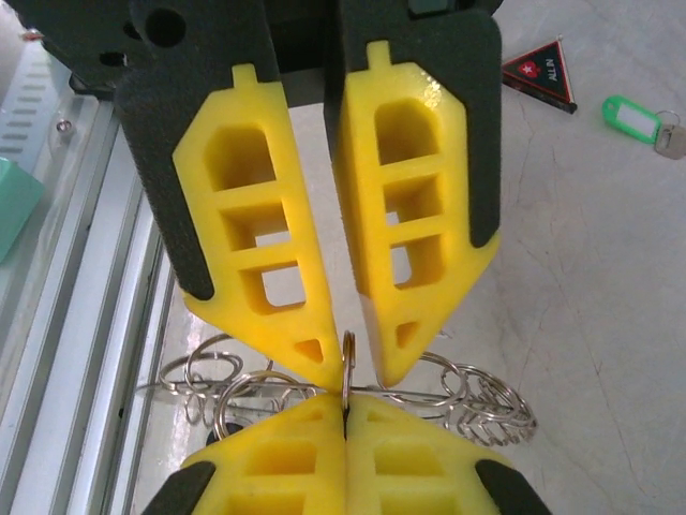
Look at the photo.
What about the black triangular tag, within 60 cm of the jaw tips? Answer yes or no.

Yes.

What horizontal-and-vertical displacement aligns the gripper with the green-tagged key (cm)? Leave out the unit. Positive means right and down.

[19.8, -3.5]

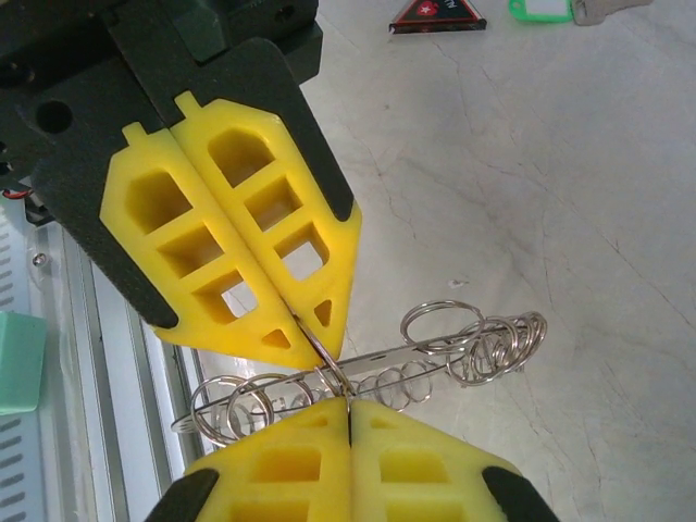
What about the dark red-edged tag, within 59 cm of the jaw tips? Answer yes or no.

Yes.

